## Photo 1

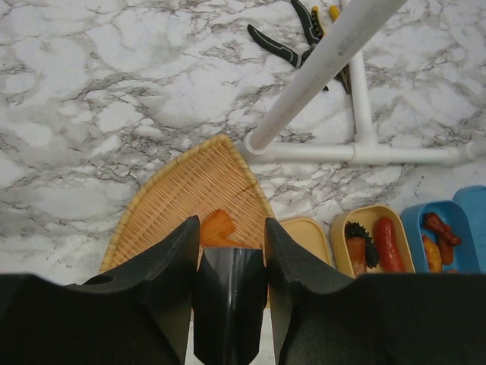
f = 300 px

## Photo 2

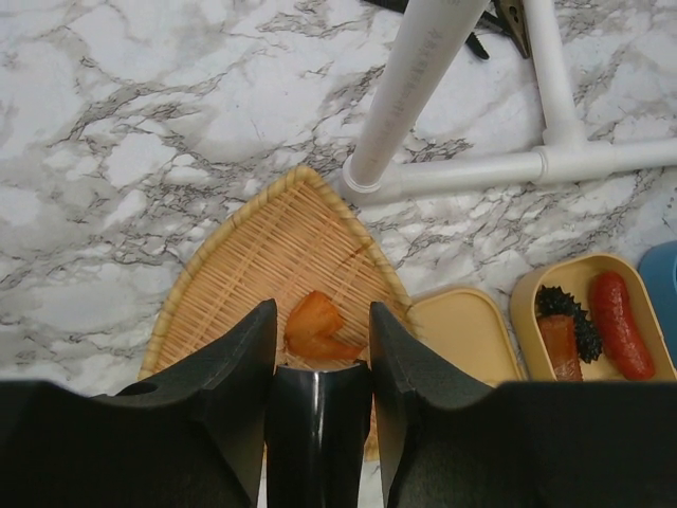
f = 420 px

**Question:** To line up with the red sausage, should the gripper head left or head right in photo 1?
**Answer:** right

